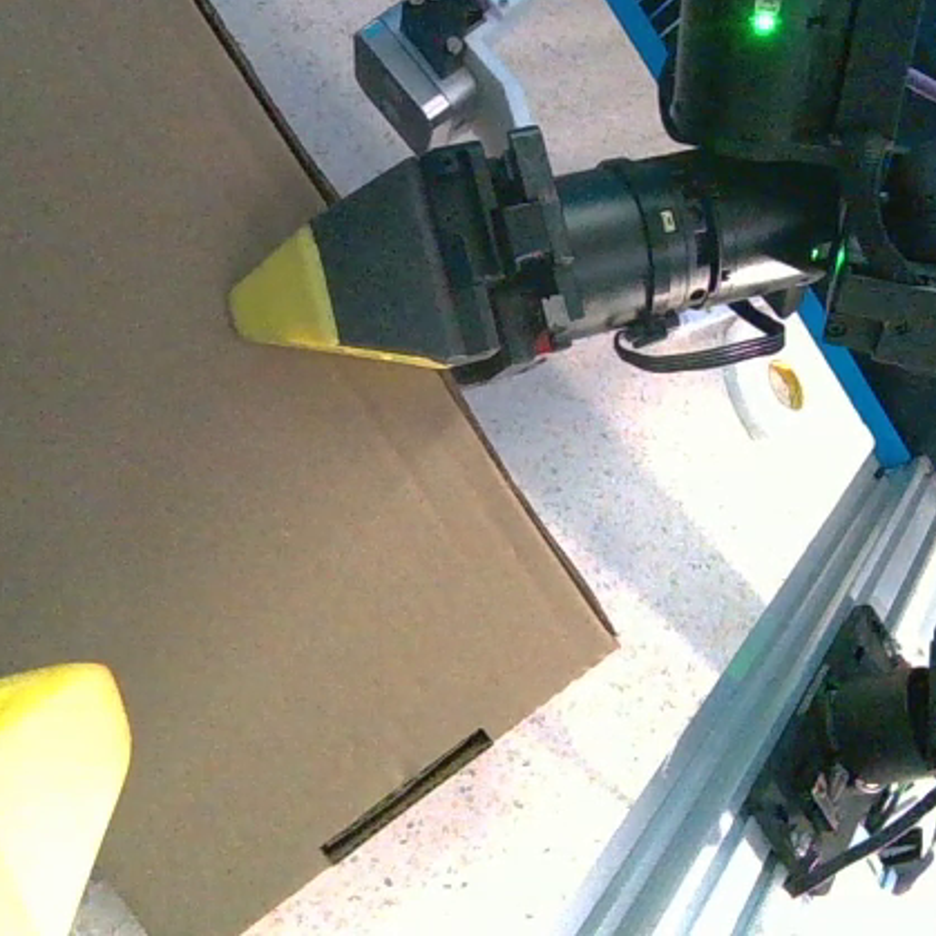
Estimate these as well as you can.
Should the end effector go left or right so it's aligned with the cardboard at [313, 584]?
Left.

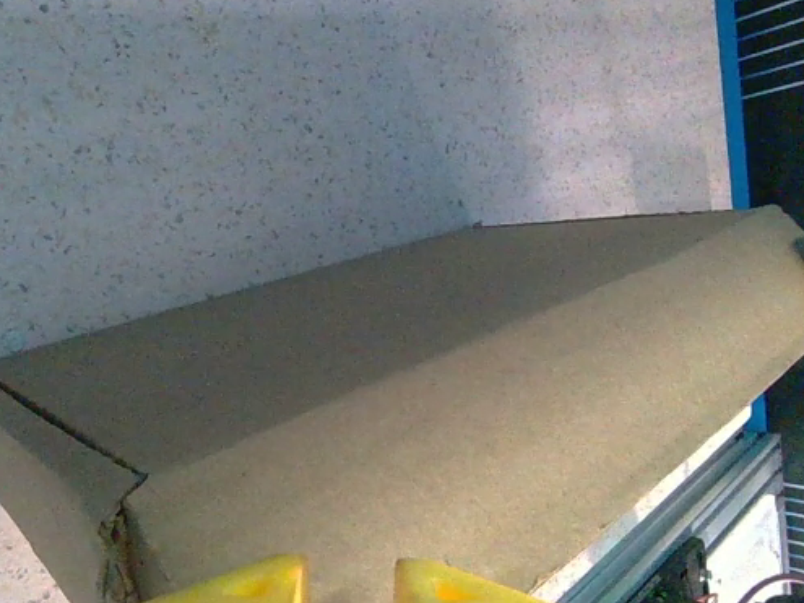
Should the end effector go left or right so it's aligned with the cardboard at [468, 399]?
Right.

